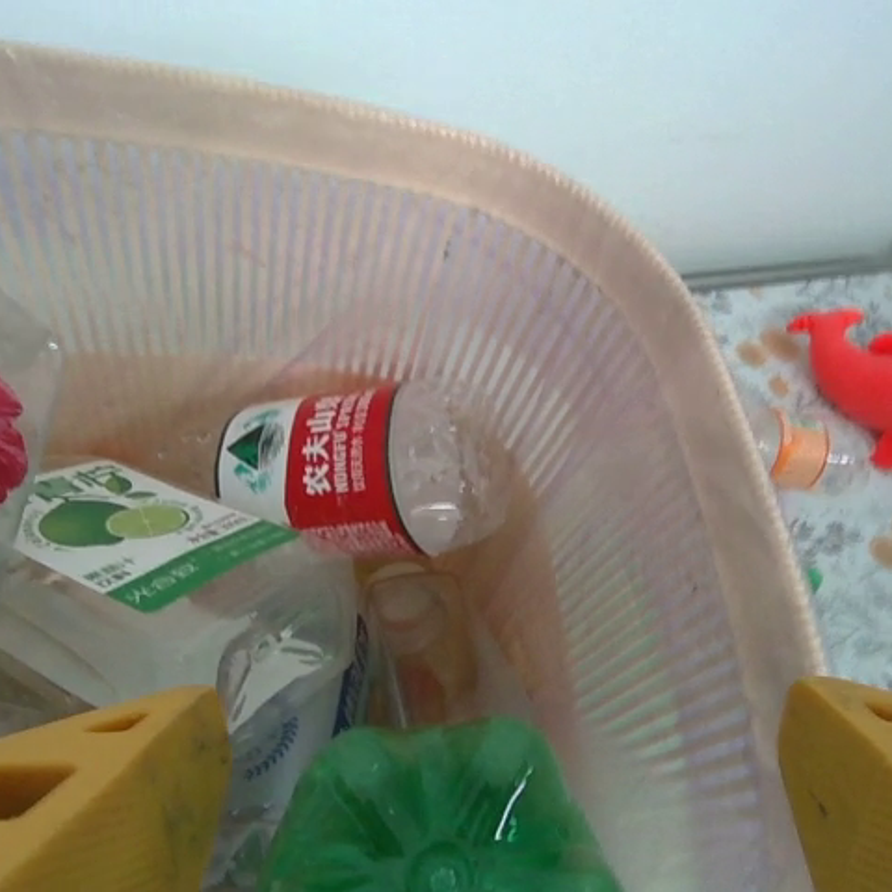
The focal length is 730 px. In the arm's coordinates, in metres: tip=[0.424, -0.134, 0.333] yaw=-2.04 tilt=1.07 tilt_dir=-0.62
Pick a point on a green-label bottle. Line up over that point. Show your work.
Green-label bottle: at (144, 537)
Spot straight below the gripper: (327, 888)
Error right in the picture ≈ -0.075 m
Error up in the picture ≈ 0.073 m
Picture right, in the arm's axes = (cos(yaw), sin(yaw)) = (cos(-2.04), sin(-2.04)) = (-0.452, -0.892)
Picture up, in the arm's axes = (-sin(yaw), cos(yaw)) = (0.892, -0.452)
Move = error right × picture right + error up × picture up = -0.075 × (-0.452, -0.892) + 0.073 × (0.892, -0.452) = (0.099, 0.034) m
Target = tip + move = (0.424, -0.134) + (0.099, 0.034) = (0.523, -0.100) m
Distance to move = √(0.099² + 0.034²) = 0.105 m
Lined up to begin with (within 0.02 m)? 0.105 ≥ 0.02, so no
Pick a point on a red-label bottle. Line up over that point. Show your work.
Red-label bottle: at (357, 471)
Spot straight below the gripper: (327, 888)
Error right in the picture ≈ -0.018 m, ignoring height (the point only appears right of the landing spot because of the viewpoint)
Error up in the picture ≈ 0.104 m
Picture right, in the arm's axes = (cos(yaw), sin(yaw)) = (cos(-2.04), sin(-2.04)) = (-0.452, -0.892)
Picture up, in the arm's axes = (-sin(yaw), cos(yaw)) = (0.892, -0.452)
Move = error right × picture right + error up × picture up = -0.018 × (-0.452, -0.892) + 0.104 × (0.892, -0.452) = (0.101, -0.031) m
Target = tip + move = (0.424, -0.134) + (0.101, -0.031) = (0.525, -0.165) m
Distance to move = √(0.101² + (-0.031)²) = 0.106 m
Lined up to begin with (within 0.02 m)? 0.106 ≥ 0.02, so no
